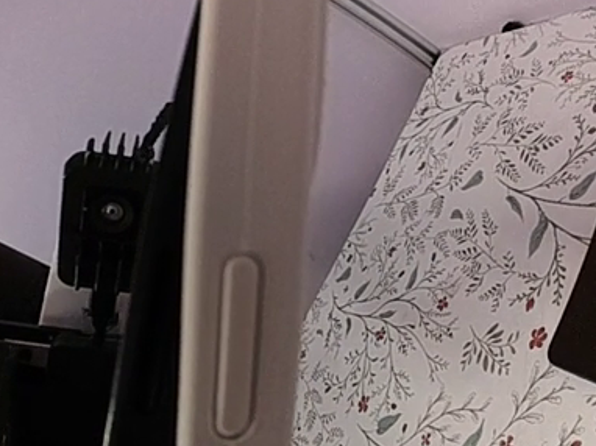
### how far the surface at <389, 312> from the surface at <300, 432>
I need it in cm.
17.4 cm

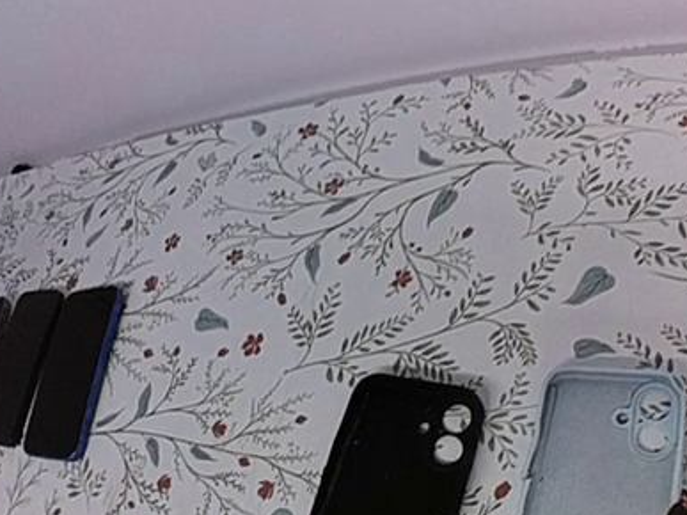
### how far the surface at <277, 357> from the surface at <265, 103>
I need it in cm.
27.1 cm

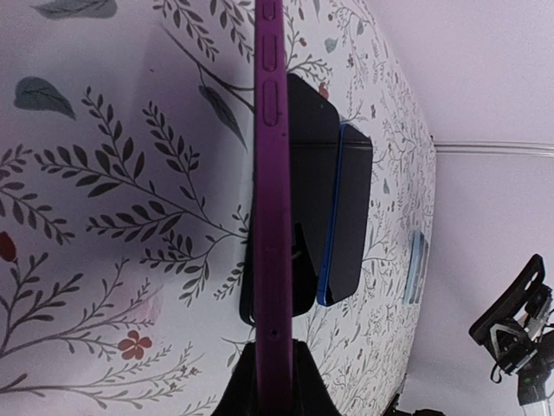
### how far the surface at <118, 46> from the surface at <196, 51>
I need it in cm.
3.8 cm

